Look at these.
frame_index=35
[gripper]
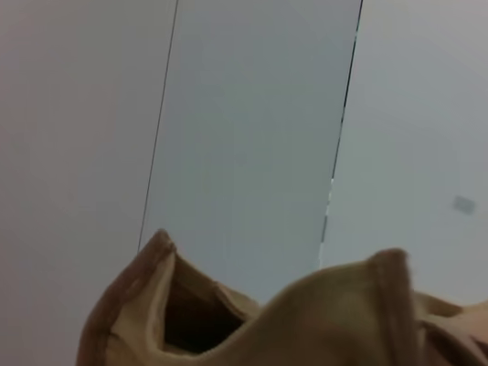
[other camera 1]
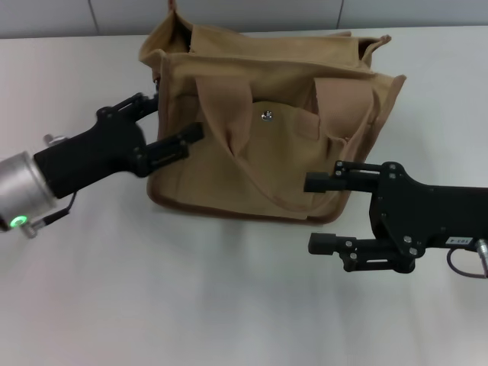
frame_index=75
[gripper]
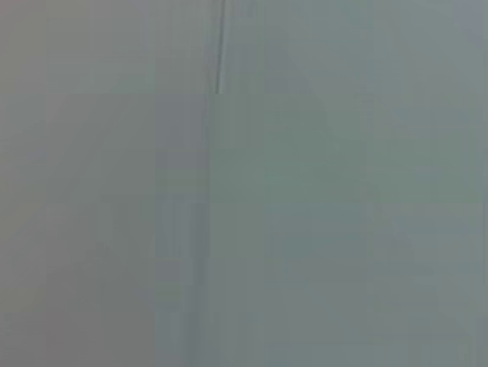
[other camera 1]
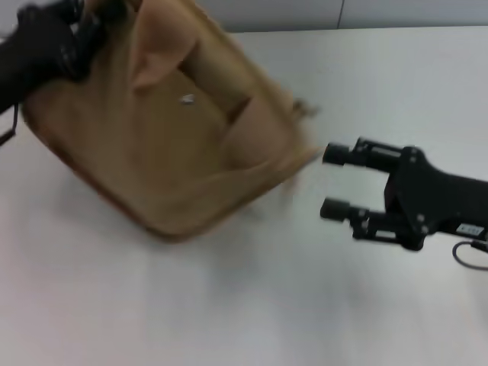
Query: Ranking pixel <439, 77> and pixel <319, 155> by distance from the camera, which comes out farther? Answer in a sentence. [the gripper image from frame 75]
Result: Looking at pixel <439, 77> and pixel <319, 155>, the one further back is pixel <439, 77>.
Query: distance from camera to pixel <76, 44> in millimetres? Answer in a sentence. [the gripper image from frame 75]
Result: Looking through the camera, pixel <76, 44> is about 573 mm away.
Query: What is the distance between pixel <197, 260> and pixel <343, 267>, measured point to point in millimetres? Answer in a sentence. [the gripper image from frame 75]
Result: Pixel <343, 267> lies at a distance from pixel <197, 260> of about 159 mm.
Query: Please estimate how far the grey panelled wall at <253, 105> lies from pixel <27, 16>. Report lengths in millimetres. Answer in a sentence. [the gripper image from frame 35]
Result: The real-world distance between the grey panelled wall at <253, 105> and pixel <27, 16> is approximately 324 mm.
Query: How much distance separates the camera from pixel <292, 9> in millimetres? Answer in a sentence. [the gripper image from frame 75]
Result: The camera is separated from pixel <292, 9> by 736 mm.
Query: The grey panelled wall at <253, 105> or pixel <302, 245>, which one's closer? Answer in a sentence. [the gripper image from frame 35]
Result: Of the two, pixel <302, 245> and the grey panelled wall at <253, 105>, the one nearest the camera is the grey panelled wall at <253, 105>.
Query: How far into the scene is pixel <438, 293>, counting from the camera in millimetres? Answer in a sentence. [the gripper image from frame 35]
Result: The range from the camera to pixel <438, 293> is 838 mm.
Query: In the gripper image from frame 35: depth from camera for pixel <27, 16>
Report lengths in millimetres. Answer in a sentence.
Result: Looking through the camera, pixel <27, 16> is about 458 mm away.
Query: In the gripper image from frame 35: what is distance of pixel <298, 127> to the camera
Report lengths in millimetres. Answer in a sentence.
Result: From the lens, pixel <298, 127> is about 814 mm away.
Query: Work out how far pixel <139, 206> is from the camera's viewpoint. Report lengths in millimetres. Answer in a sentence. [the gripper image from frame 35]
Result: From where the picture was taken, pixel <139, 206> is about 583 mm away.
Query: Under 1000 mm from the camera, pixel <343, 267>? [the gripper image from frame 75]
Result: yes
